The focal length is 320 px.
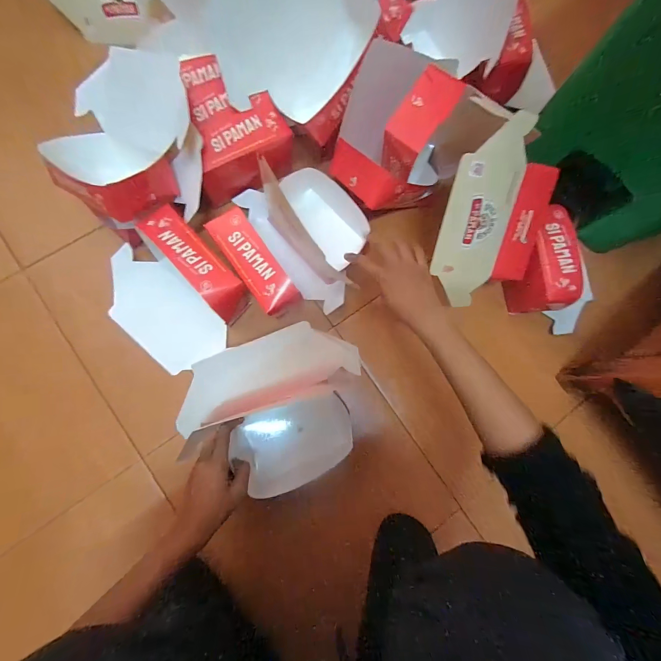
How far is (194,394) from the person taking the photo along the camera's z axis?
0.438 m

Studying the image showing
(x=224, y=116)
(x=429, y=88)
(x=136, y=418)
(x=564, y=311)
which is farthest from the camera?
(x=136, y=418)

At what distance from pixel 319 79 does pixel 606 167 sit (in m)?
0.546

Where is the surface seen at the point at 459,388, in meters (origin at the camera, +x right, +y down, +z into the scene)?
(0.157, 0.070, 0.388)

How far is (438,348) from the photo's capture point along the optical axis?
402 millimetres

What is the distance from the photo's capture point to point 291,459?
1.718 feet

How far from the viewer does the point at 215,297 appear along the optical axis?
1.576ft

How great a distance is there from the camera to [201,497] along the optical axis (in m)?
0.412

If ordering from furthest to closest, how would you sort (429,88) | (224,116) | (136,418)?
1. (136,418)
2. (224,116)
3. (429,88)

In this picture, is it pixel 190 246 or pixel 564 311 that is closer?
pixel 190 246

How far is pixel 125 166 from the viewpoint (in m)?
0.595

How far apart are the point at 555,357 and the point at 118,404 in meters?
0.902

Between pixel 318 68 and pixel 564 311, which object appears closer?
pixel 318 68

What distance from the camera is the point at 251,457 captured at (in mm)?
522

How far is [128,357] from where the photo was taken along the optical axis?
69.2 centimetres

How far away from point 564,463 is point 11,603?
89.5 centimetres

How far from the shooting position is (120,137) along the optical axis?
586mm

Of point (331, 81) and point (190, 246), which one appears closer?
point (190, 246)

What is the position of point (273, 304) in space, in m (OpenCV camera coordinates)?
(-0.087, -0.041, 0.493)

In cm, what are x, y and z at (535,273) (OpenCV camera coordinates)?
(35.5, -9.9, 55.5)

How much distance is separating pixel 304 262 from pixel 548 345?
0.515 meters

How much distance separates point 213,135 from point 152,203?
147 millimetres

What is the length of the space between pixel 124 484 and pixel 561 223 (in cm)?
92.5
